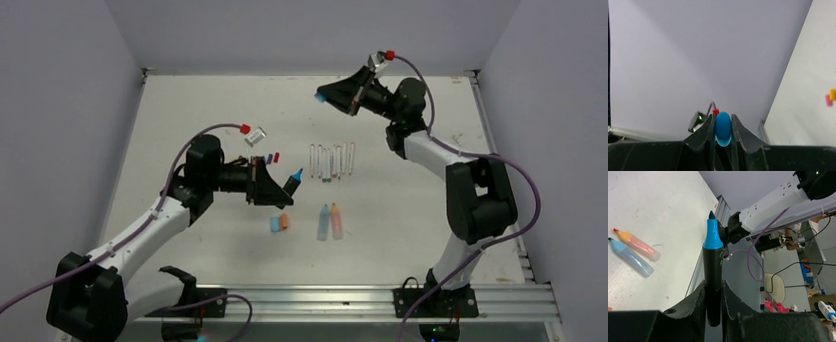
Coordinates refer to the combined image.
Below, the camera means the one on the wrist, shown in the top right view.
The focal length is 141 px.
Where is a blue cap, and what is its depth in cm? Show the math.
Position in the image: (723, 131)
Endpoints: (723, 111), (723, 146)
Size in the image = 146 − 111 = 35 px
Physical size ≈ 3.1 cm
Distance = focal length × physical size ÷ size in the image = 141 × 3.1 ÷ 35 = 12.5 cm
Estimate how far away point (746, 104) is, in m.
0.81
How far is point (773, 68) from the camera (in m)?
0.73
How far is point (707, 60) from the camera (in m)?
0.73
